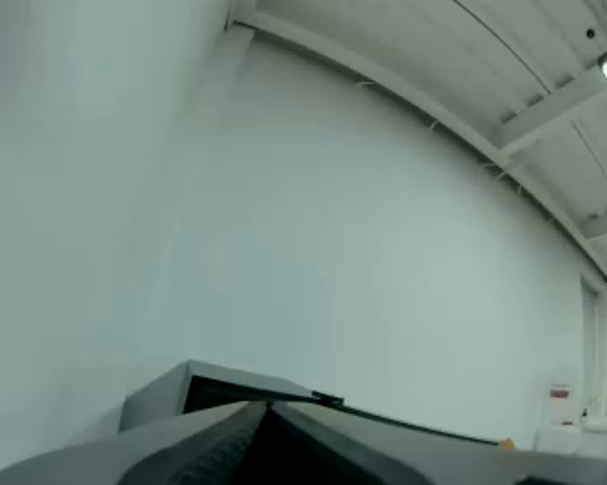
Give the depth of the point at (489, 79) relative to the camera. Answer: 1.67m
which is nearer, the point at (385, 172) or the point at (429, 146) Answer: The point at (385, 172)
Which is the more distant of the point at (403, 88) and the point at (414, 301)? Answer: The point at (403, 88)
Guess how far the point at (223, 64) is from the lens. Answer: 1.24m
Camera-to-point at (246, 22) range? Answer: 1.36m
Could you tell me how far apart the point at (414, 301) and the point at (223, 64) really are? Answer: 1.56m
